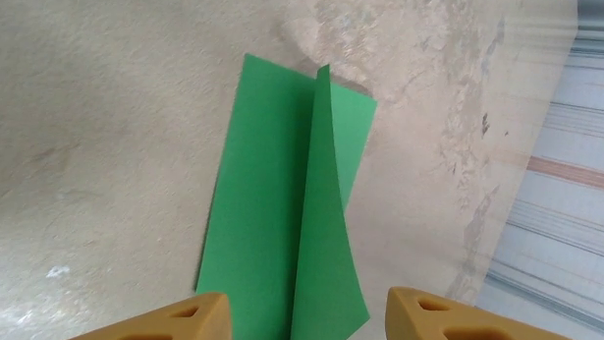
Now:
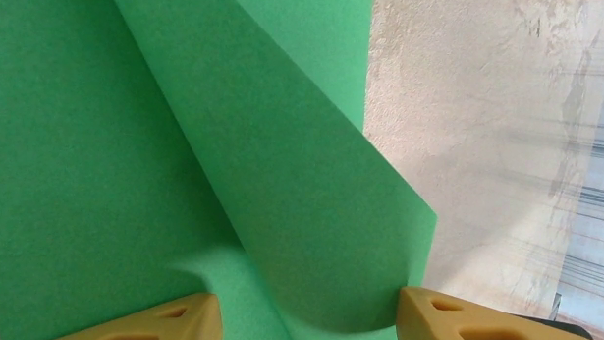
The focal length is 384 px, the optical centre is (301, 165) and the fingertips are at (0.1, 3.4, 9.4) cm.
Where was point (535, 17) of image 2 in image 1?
[453, 161]
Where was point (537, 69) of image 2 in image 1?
[450, 195]
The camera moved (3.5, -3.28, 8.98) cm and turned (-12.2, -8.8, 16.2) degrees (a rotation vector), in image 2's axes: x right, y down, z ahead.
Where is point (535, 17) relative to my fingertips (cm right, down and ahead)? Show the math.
Match in image 1: (453, 161)
Lens distortion: small, but there's too little parallax to triangulate reliably
Depth by eye ~ 22.9 cm
Right of the camera ~ 14.2 cm
Down from the camera ~ -9.0 cm
From the fingertips = (right, down, depth) - fingertips = (14.2, -9.0, 22.9) - (0.1, 3.4, 9.4) = (14.1, -12.4, 13.5) cm
Between the fingers? no
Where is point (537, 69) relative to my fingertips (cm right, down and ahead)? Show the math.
Match in image 1: (450, 195)
Lens distortion: small, but there's too little parallax to triangulate reliably
Depth by eye ~ 25.4 cm
Right of the camera ~ 15.8 cm
Down from the camera ~ -6.4 cm
From the fingertips = (right, down, depth) - fingertips = (15.8, -6.4, 25.4) - (0.1, 3.4, 9.4) = (15.7, -9.8, 16.0) cm
Between the fingers? no
